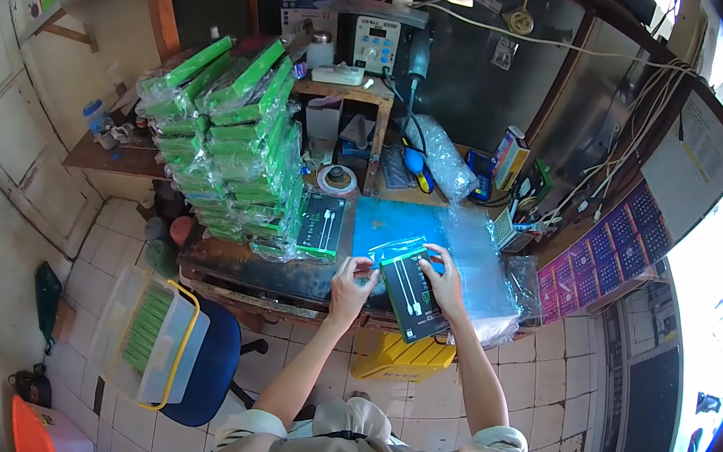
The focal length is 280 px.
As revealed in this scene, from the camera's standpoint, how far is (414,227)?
26.77 inches

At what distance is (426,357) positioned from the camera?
83.7 cm

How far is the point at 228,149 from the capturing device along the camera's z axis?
379mm

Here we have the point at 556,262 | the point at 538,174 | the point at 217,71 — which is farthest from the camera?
the point at 538,174

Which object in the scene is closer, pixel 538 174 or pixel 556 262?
pixel 556 262

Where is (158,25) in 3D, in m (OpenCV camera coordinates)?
(-0.340, -0.343, 0.275)

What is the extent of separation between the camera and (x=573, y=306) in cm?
45.6

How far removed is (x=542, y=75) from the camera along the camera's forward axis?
570 millimetres

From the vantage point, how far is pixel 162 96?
0.954 feet

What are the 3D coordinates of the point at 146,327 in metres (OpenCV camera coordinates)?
(-0.639, 0.310, 0.597)

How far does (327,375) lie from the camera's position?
1.15m

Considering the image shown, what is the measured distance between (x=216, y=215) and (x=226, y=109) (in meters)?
0.28

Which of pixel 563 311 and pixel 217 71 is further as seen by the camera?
pixel 563 311

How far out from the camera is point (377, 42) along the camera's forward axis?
17.17 inches

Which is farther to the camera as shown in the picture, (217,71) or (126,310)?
(126,310)

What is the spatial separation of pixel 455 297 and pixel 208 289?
52.2cm

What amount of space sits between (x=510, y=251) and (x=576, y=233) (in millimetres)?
204

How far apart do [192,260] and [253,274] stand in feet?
0.54

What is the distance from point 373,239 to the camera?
0.64 metres

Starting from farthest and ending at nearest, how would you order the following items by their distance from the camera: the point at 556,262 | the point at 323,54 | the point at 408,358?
the point at 408,358 > the point at 556,262 > the point at 323,54

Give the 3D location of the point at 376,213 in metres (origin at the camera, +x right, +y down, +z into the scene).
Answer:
(0.038, -0.032, 0.688)

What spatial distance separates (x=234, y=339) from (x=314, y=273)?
41.0cm

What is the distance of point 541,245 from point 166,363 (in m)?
1.03
